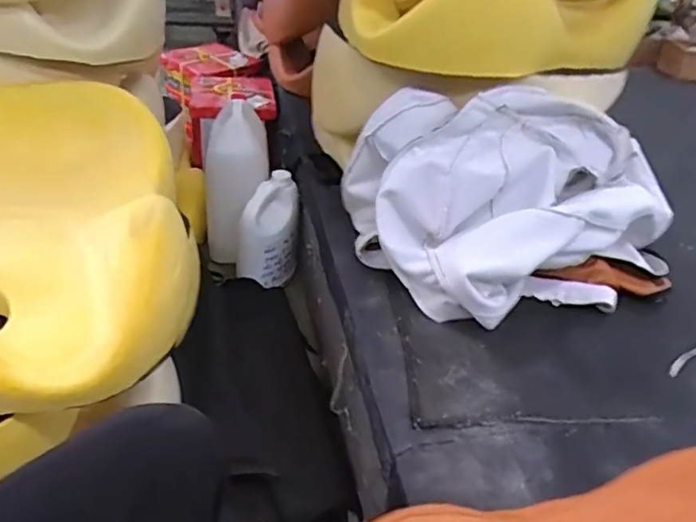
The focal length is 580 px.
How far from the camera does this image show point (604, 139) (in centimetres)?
100.4

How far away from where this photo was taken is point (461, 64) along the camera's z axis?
110.7 centimetres

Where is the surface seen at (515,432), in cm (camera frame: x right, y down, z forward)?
(22.1, 22.6, 78.3)

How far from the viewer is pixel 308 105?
4.800ft

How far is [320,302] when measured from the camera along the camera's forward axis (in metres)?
1.205

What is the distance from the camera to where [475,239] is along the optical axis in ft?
2.990

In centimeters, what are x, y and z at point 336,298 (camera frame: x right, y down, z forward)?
(-2.0, 6.6, 102.4)

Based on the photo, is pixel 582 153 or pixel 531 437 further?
pixel 582 153

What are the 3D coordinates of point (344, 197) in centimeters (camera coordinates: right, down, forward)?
(-0.7, -12.2, 112.6)

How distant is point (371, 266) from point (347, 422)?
27.7 cm

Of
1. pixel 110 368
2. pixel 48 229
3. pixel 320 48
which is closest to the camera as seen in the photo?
pixel 110 368

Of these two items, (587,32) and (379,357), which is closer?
(379,357)

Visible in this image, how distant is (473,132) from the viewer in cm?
98.9

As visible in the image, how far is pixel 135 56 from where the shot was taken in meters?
1.252

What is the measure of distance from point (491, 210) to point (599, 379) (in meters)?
0.305

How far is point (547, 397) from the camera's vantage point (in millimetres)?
866

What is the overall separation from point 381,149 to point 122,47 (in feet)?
2.093

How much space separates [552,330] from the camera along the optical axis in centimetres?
93.6

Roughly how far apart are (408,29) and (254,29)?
3.271ft

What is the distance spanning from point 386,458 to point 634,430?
33.9 centimetres

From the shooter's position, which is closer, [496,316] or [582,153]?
[496,316]

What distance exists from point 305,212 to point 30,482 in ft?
2.818

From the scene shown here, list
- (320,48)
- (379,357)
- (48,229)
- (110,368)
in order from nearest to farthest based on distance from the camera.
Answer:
(110,368)
(379,357)
(48,229)
(320,48)
